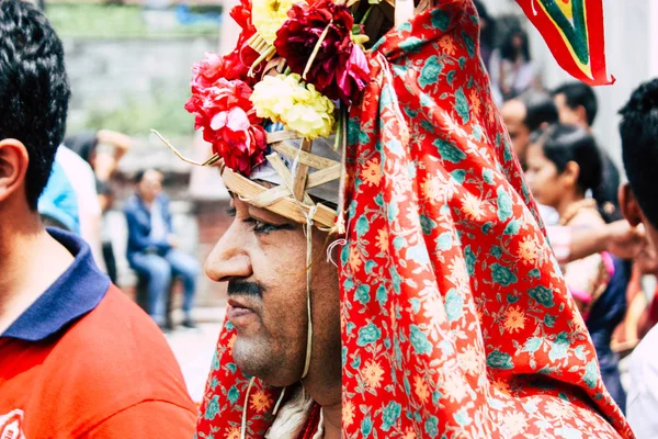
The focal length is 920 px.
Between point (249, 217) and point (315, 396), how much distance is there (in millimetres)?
454

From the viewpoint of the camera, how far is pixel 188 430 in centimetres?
238

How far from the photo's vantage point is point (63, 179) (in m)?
4.32

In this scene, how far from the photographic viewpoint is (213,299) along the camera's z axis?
1266 cm

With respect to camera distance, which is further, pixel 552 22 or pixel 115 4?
pixel 115 4

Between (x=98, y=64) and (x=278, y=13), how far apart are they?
1391cm

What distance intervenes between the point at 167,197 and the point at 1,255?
10.6 metres

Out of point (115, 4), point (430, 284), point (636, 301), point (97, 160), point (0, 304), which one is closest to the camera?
point (430, 284)

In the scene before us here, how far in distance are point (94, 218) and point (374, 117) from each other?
3.53 meters

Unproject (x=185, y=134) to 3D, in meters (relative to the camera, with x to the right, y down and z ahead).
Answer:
(-2.35, -1.40, 15.09)

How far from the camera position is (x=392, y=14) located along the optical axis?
6.79ft

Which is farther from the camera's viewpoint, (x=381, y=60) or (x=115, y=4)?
(x=115, y=4)

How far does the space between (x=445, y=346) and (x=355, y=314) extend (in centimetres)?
26

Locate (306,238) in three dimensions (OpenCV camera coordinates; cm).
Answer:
(-5, 4, 207)

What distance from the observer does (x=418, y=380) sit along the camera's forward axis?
1755 mm

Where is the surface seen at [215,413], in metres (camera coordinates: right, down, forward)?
(-0.29, 0.50, 2.38)

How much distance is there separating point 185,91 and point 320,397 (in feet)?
44.7

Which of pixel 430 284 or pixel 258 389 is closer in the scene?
pixel 430 284

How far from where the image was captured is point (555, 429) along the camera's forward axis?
1906 millimetres

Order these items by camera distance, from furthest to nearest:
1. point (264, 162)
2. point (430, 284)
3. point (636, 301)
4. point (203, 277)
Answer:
point (203, 277), point (636, 301), point (264, 162), point (430, 284)

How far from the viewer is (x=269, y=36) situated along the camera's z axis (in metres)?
2.08

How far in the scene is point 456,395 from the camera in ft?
5.62

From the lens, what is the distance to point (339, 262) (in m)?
1.99
